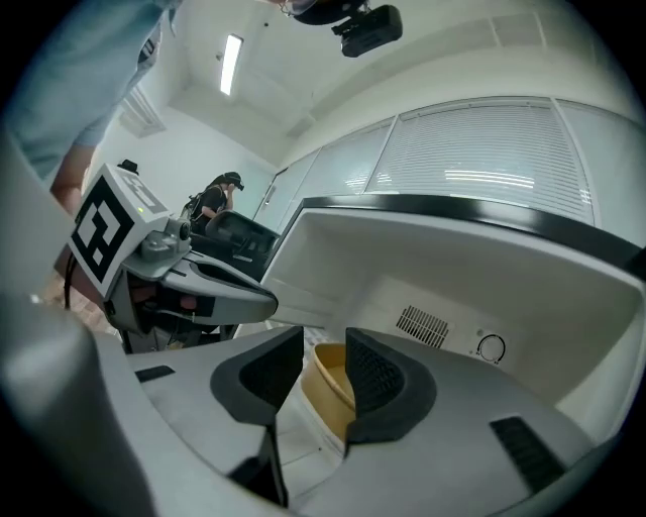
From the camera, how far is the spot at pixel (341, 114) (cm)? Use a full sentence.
Along the camera's viewing axis, the spot at pixel (341, 114) is 174.5 cm out.
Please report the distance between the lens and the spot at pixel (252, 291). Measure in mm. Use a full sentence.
The range from the camera to the spot at pixel (252, 291) is 135 mm.
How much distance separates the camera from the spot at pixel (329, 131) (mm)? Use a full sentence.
The z-distance from the camera to the spot at pixel (329, 131) is 1789 mm.
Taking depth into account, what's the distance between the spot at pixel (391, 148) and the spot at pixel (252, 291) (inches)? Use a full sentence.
A straight line from the spot at pixel (391, 148) to the spot at pixel (252, 291) would be 45.5 in long.
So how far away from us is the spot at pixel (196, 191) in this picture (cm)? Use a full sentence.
The range from the camera to the spot at pixel (196, 191) is 268.0 cm.
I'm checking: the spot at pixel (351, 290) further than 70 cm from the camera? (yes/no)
no
